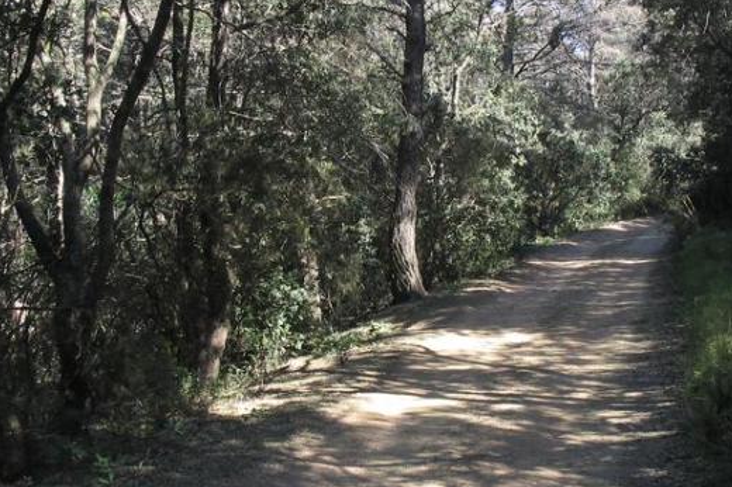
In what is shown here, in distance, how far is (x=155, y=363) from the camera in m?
7.58

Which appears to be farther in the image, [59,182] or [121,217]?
[59,182]

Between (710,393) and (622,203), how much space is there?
3537cm

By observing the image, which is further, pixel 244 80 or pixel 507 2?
pixel 507 2

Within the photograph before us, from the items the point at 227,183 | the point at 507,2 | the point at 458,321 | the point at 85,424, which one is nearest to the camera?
the point at 85,424

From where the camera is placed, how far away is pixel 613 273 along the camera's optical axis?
17550 millimetres

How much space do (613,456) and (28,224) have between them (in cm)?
524

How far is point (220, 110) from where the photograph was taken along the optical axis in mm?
9299

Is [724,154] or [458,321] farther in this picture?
[724,154]

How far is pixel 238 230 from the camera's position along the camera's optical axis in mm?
9039

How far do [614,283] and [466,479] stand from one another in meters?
10.7

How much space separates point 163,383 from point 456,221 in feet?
38.1

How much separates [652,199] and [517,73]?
18674mm

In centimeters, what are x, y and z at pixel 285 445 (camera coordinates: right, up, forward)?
(-67, -166, 696)

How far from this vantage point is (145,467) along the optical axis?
6548mm

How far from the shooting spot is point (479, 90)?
21.1 m

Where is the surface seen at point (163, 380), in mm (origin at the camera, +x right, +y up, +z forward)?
(-1819, -1236, 7634)

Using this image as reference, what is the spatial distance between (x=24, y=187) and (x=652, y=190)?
123ft

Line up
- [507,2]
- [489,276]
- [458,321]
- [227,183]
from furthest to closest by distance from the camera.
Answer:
[507,2] > [489,276] > [458,321] > [227,183]

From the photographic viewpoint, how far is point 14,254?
279 inches

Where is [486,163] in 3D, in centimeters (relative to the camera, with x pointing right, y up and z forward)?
(275, 182, 1908)

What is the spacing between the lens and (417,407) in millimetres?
7948

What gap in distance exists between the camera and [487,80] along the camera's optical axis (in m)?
21.6
